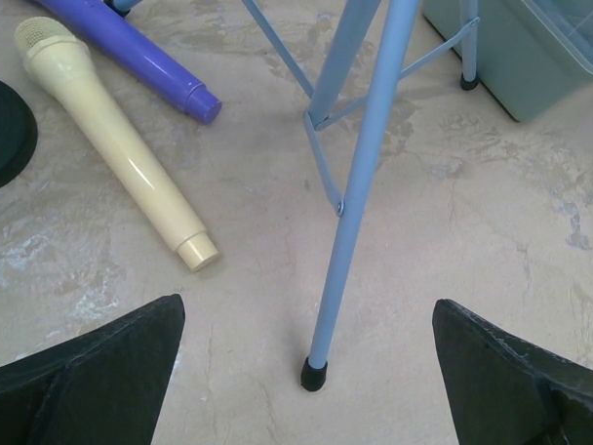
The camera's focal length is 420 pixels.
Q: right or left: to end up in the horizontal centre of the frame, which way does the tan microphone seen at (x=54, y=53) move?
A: right
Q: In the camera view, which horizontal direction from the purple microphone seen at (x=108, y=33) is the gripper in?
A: right
